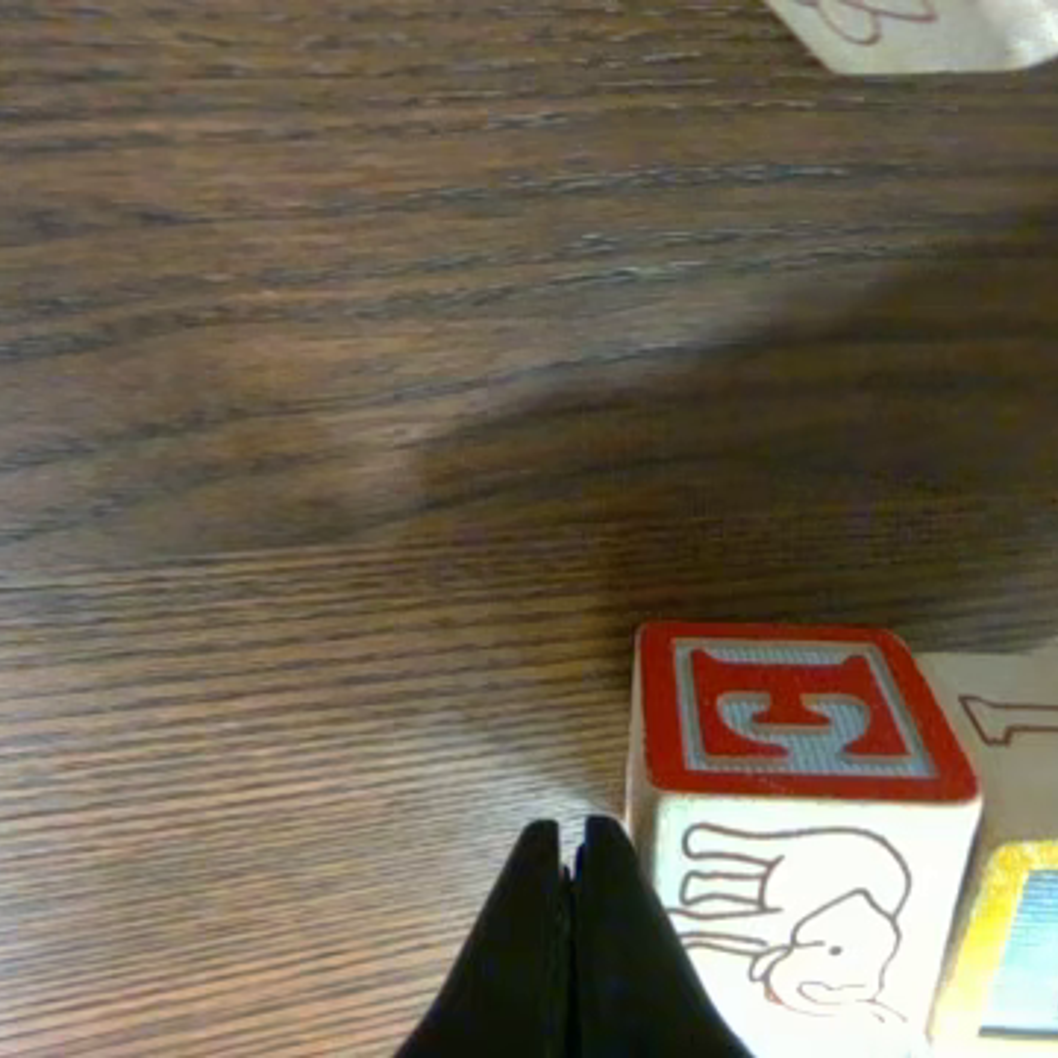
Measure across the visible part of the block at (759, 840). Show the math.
Physical span ≈ 2.9 cm
Opposite edges: (639, 840), (968, 840)
Span in the image = 968 − 639 = 329 px
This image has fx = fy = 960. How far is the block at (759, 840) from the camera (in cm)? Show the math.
Depth = focal length × physical span ÷ span in the image = 960 × 2.9 ÷ 329 = 8.5 cm
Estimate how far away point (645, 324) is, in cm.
9.5
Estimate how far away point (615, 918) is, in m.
0.07
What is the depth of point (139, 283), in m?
0.08
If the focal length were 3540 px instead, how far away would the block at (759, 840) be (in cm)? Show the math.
Depth = focal length × physical span ÷ span in the image = 3540 × 2.9 ÷ 329 = 31.2 cm
